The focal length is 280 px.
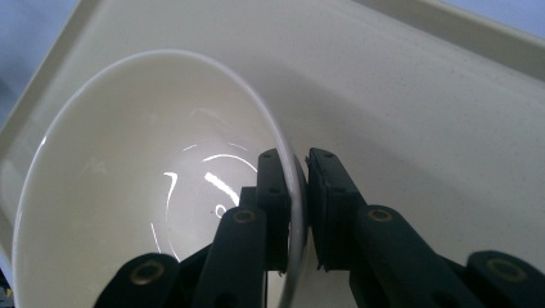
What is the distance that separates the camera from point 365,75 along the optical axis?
0.457ft

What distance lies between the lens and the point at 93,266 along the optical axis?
0.447 feet

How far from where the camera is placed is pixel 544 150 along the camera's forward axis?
0.359 feet

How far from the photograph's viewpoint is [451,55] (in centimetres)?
12.6

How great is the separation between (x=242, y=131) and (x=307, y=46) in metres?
0.063

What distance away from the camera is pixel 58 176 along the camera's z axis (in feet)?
0.446

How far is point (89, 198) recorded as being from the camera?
5.63 inches

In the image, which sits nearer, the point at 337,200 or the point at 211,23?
the point at 337,200

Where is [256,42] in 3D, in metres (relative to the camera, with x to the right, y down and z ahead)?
(-0.009, -0.066, 0.165)

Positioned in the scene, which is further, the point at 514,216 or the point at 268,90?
the point at 268,90

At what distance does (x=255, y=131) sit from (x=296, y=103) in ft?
0.119

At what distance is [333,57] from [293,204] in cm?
9.7

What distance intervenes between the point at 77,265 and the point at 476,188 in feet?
0.599

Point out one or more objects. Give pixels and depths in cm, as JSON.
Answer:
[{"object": "bowl", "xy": [147, 186], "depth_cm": 16.0}]

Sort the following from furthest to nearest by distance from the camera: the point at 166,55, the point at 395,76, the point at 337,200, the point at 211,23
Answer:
the point at 211,23
the point at 395,76
the point at 166,55
the point at 337,200

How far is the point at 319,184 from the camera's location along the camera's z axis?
0.264ft

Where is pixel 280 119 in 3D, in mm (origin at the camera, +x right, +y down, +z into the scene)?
(5, -18, 152)

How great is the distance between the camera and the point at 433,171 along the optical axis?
122 mm
